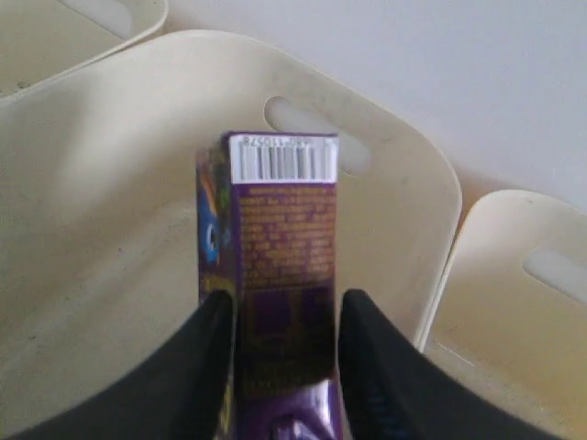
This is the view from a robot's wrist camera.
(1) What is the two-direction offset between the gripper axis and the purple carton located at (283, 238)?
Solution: left 0.1 cm, up 2.7 cm
